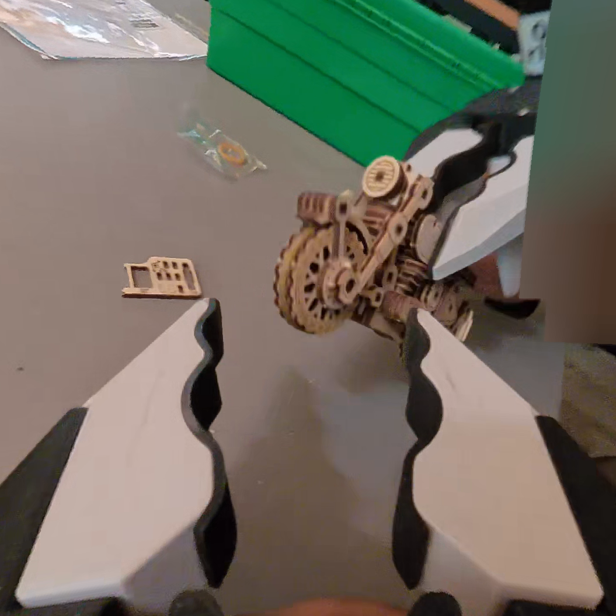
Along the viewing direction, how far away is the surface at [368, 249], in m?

0.151

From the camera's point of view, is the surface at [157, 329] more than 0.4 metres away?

No.

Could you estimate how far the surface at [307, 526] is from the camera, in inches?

6.9

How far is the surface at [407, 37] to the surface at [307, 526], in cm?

54.7

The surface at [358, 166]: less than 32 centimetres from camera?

No.

